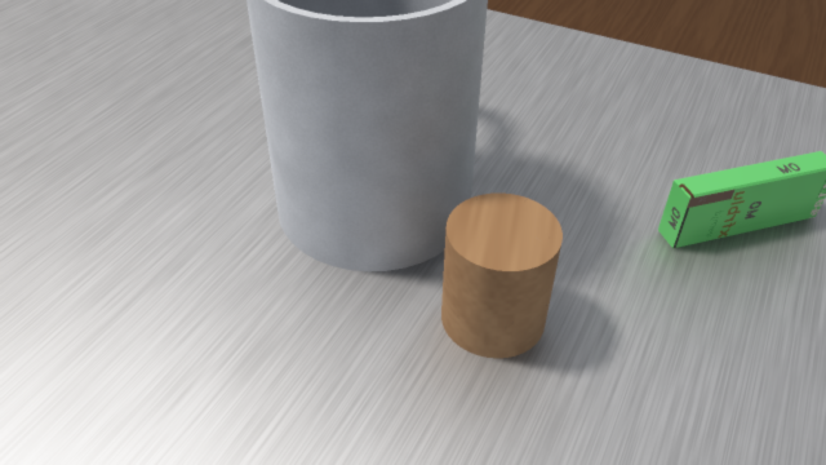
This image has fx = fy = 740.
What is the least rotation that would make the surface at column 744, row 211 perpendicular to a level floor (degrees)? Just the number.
0
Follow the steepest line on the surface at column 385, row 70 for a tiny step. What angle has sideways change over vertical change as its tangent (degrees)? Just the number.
0
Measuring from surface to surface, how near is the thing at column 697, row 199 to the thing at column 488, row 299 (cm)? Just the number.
6.4
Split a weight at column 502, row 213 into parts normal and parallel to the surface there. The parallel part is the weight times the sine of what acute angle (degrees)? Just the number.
0
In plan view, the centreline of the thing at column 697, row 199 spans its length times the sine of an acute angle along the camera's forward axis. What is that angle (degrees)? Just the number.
17
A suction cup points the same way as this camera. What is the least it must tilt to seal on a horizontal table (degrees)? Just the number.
48
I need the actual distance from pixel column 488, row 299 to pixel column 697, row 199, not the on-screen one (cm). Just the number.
10.0
